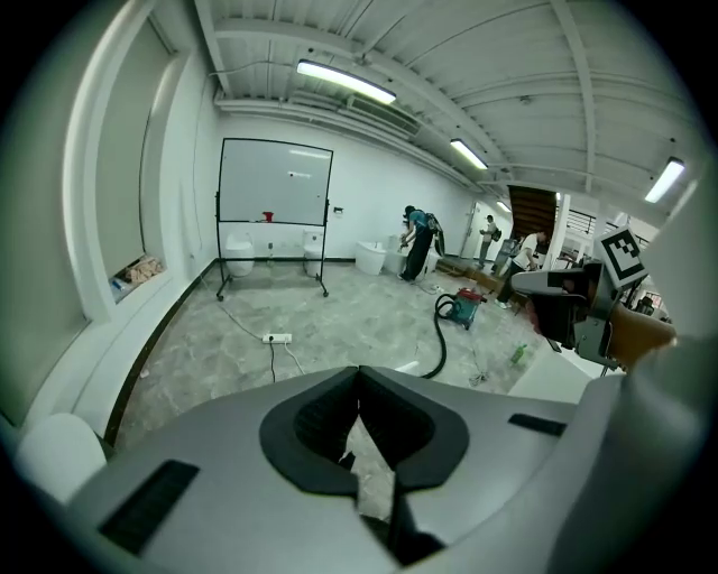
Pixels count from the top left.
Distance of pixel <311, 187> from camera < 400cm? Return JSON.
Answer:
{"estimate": true}
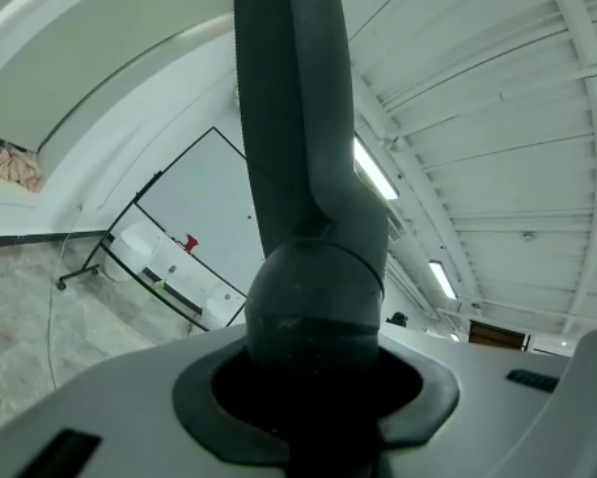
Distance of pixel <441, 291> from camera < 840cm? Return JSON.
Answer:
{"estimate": true}
